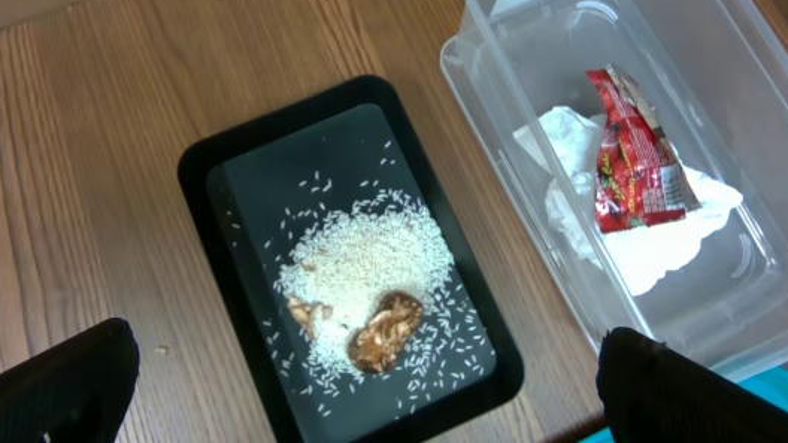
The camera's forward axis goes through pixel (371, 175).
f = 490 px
**Identify the brown food scrap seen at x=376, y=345 and give its position relative to the camera as x, y, z in inches, using the axes x right, y down, z forward.**
(0.2, 5.2, 15.0)

**How many inches is the red wrapper from the camera along each axis? The axes are x right, y down, z forward; give signed x, y, z.**
(8.0, 0.6, 14.2)

